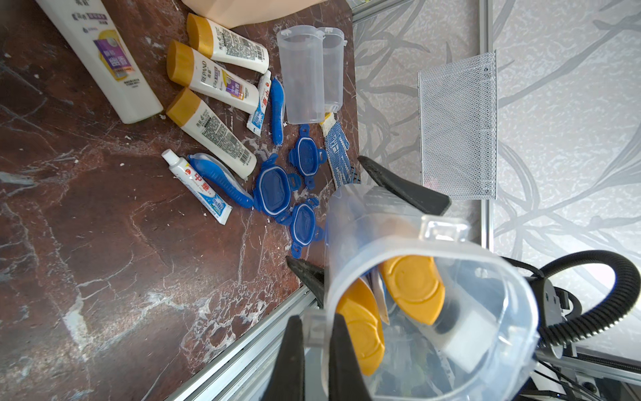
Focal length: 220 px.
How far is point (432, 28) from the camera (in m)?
0.706
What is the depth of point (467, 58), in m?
0.609
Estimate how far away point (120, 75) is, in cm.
19.6
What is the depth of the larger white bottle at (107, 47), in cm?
17.8
